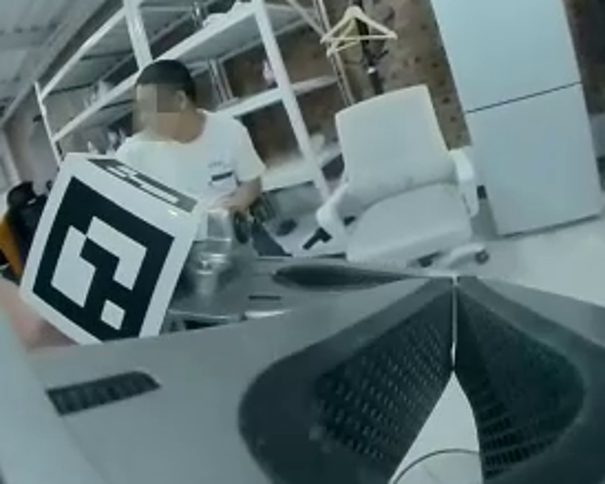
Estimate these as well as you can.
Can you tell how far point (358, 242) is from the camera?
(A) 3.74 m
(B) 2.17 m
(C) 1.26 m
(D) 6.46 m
(C)
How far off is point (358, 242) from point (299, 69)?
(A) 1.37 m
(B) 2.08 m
(A)
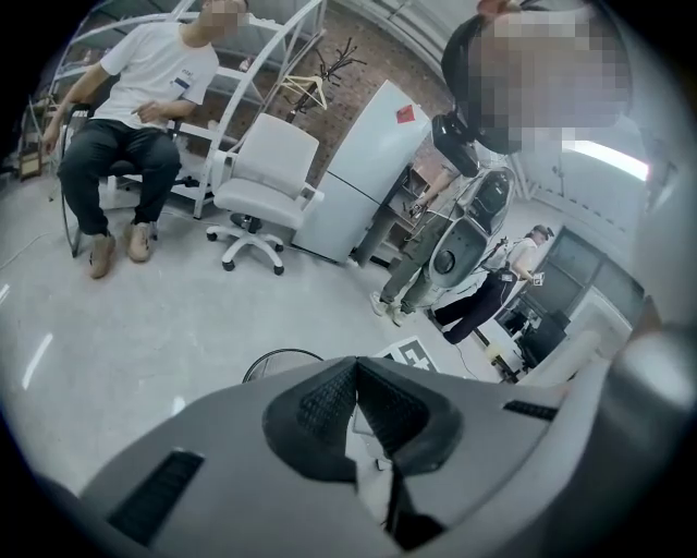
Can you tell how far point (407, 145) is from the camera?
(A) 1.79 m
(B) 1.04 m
(B)
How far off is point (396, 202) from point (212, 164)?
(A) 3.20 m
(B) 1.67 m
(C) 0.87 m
(B)
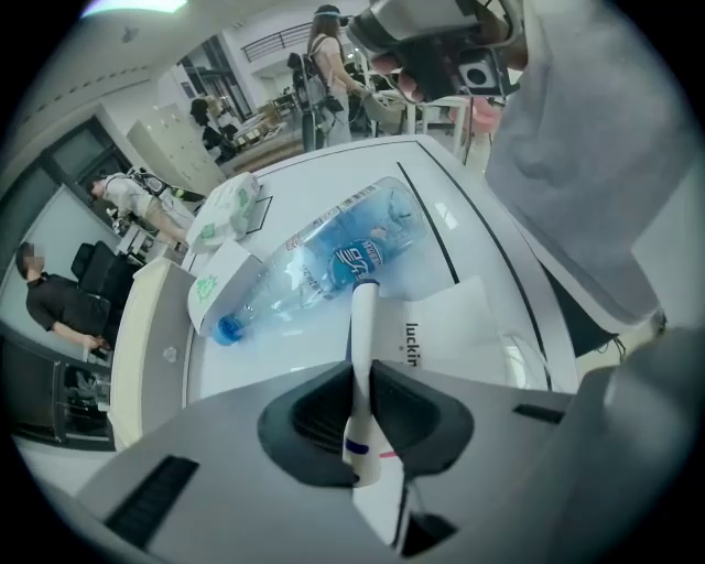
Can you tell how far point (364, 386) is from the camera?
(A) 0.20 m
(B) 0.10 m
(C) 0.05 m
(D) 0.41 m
(B)
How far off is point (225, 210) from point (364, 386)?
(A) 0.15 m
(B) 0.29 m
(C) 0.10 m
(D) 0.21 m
(B)
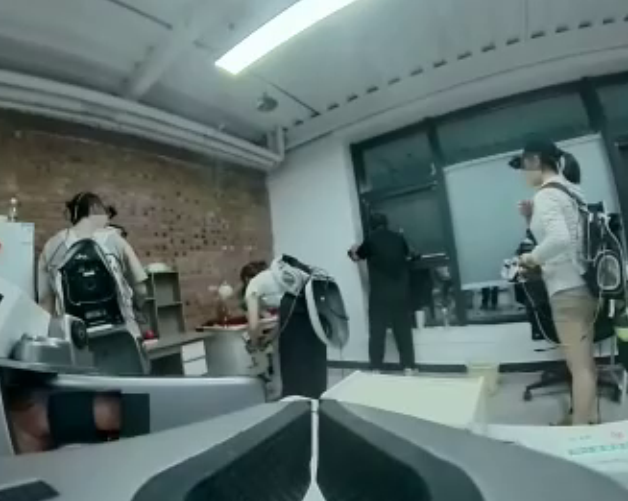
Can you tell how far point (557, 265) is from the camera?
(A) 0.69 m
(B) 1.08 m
(B)
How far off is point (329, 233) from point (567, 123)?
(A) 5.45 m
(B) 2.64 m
(B)
